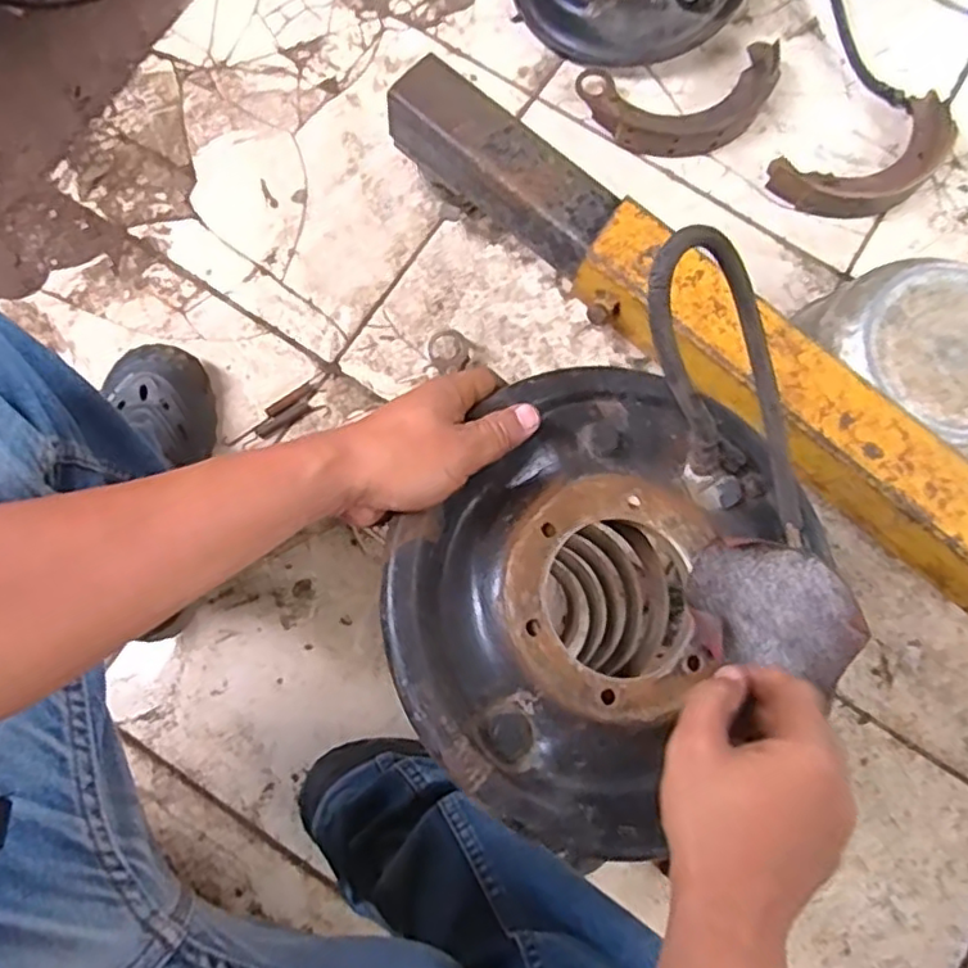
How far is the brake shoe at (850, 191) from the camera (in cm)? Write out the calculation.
Opposite edges: (768, 190), (950, 111)
Real span across the line of sight: about 22.2 cm
Span in pixels = sqrt((950 - 768)^2 + (190 - 111)^2) = 198 px
Focal length: about 740 px
Depth = focal length * real span / span in pixels = 740 * 22.2 / 198 = 83.0 cm
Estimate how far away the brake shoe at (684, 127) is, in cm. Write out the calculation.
Opposite edges: (578, 96), (780, 64)
Real span across the line of sight: about 23.5 cm
Span in pixels = sqrt((780 - 578)^2 + (96 - 64)^2) = 205 px
Depth = focal length * real span / span in pixels = 740 * 23.5 / 205 = 84.8 cm
